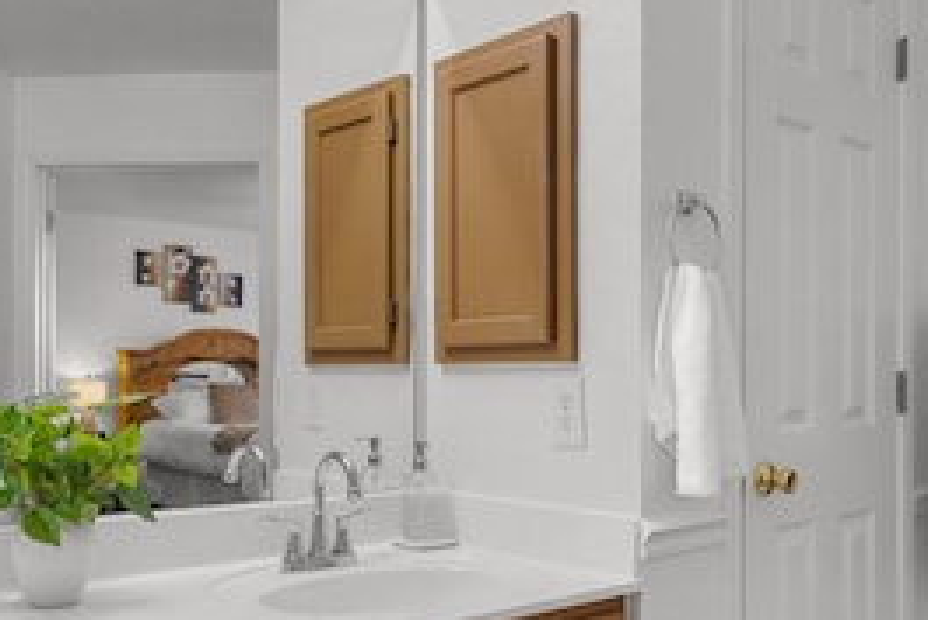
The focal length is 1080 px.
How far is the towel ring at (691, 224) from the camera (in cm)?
196.4
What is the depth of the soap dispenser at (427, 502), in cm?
225.4
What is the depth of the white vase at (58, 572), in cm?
162.3
